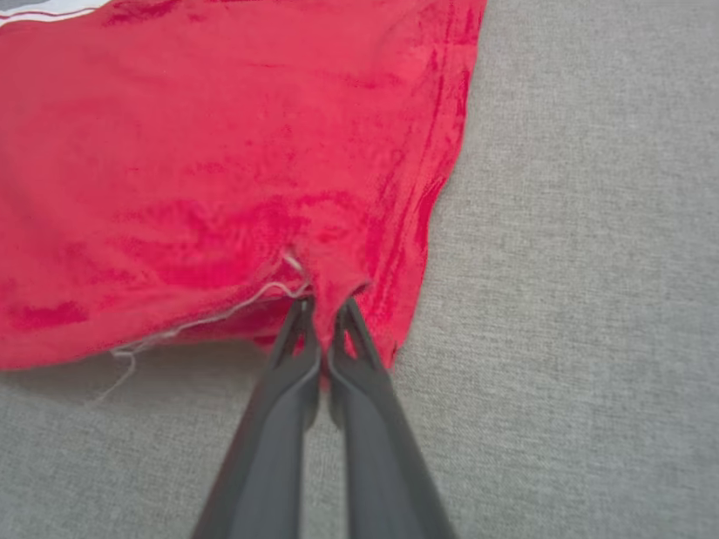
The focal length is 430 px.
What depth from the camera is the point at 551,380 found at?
162 mm

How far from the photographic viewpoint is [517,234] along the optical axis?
0.19 m

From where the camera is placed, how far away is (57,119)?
24.9 cm

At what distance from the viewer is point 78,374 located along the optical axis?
0.18 meters

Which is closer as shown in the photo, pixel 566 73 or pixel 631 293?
pixel 631 293

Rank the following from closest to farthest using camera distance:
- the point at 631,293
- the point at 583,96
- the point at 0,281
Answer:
1. the point at 631,293
2. the point at 0,281
3. the point at 583,96

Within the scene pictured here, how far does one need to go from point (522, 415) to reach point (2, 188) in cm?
29.4

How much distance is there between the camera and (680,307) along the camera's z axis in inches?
6.69

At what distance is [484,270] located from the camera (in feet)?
0.60

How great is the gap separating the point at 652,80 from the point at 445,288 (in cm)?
16.1

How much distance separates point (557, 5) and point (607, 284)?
0.20 m

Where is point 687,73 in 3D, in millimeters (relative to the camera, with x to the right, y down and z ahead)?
(167, -100, 231)

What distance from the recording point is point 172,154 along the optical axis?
222mm

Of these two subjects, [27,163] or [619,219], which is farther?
[27,163]

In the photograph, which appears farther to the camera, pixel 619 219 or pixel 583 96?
pixel 583 96

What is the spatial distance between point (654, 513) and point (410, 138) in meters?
0.17

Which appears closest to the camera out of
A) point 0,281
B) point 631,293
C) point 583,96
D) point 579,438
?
point 579,438

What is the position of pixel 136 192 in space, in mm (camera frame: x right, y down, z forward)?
(-117, -40, 211)

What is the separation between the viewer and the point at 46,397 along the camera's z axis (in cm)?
17.6

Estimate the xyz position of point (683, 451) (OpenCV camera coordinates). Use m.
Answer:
(0.105, 0.059, 0.149)

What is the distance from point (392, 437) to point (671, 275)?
0.521ft

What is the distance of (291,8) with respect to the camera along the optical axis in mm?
285

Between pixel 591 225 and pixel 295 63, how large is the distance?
0.18m
